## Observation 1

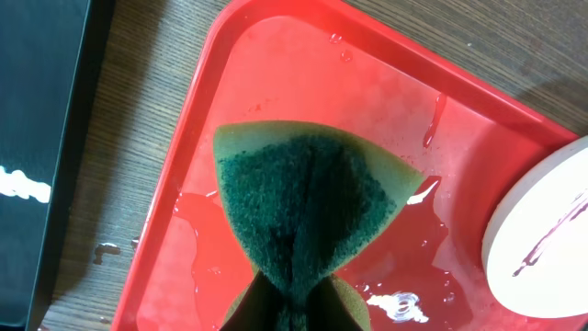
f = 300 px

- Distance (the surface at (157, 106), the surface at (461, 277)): 0.28 meters
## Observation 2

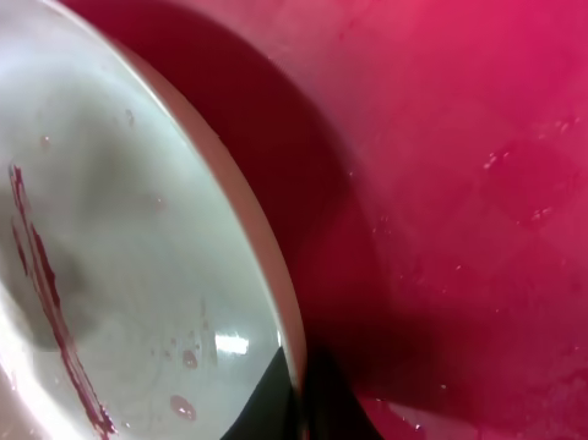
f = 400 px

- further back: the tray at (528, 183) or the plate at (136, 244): the plate
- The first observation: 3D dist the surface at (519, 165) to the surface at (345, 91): 0.15 meters
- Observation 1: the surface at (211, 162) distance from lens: 0.20 meters
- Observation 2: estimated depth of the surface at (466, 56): 0.07 meters
